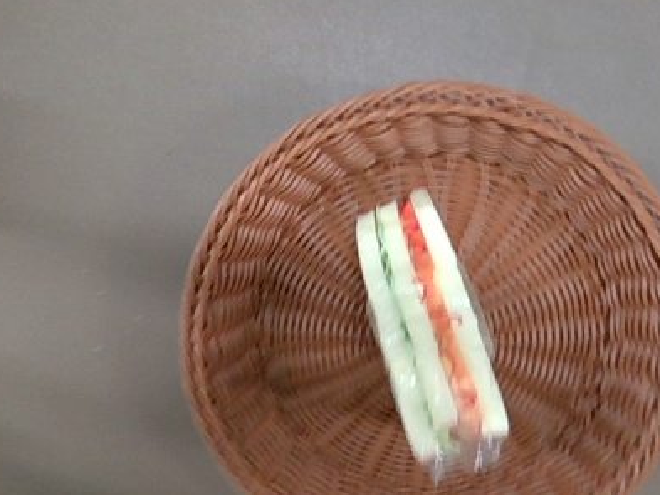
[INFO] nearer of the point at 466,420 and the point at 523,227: point at 466,420
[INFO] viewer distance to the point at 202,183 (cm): 42.0
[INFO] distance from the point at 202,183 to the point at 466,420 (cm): 22.6
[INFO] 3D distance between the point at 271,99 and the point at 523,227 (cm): 17.2
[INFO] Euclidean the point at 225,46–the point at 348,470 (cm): 27.9
